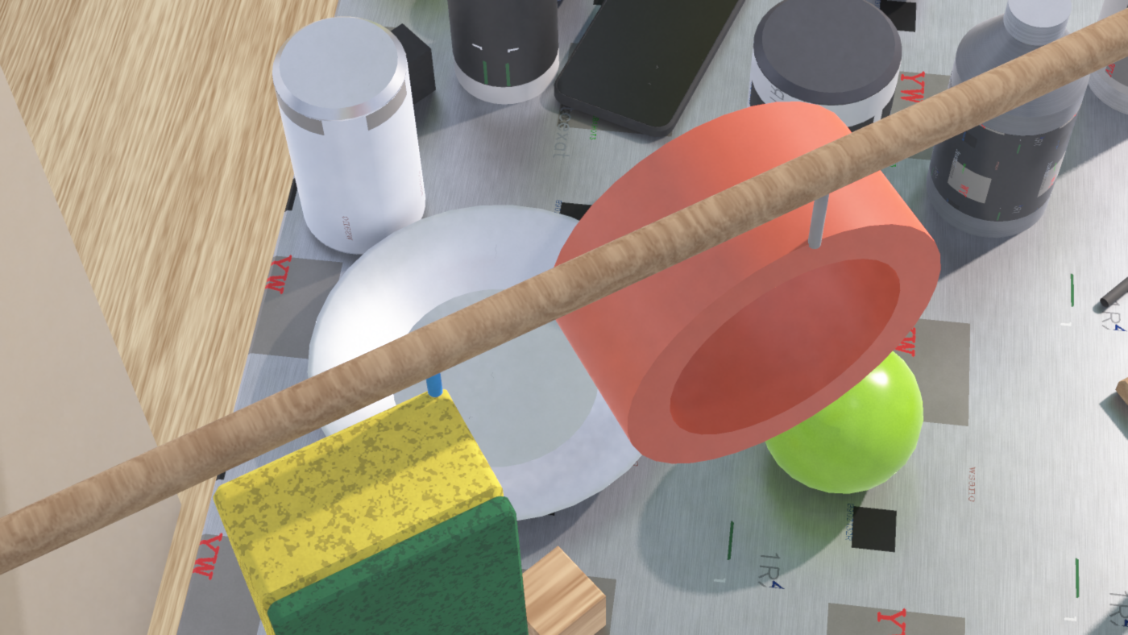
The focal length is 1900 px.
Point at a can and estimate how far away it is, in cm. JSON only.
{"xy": [350, 130], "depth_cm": 92.2}
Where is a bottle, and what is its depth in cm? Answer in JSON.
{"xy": [1013, 146], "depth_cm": 94.7}
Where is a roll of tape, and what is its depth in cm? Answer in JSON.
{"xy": [774, 334], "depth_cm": 58.7}
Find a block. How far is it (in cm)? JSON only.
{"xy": [561, 598], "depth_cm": 86.8}
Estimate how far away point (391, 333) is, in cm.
98.0
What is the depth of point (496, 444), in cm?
94.7
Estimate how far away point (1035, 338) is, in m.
0.98
